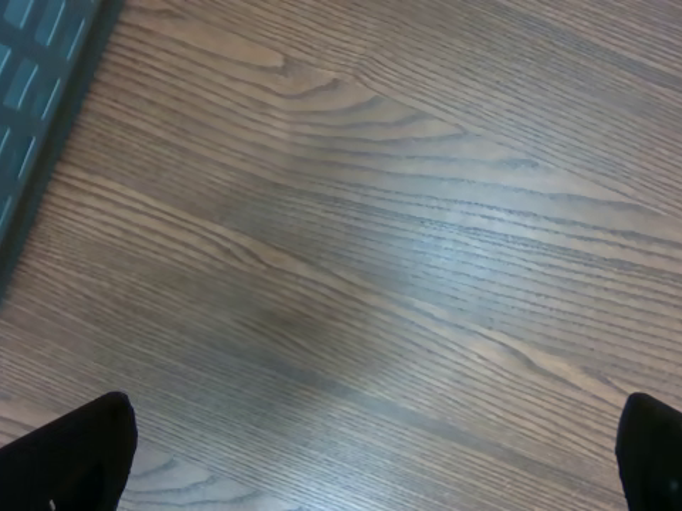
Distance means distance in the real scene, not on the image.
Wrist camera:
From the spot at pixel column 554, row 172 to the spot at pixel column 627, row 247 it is 7.3cm.
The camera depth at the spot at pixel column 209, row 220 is 31.8cm.
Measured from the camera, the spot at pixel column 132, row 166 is 31.9cm away.
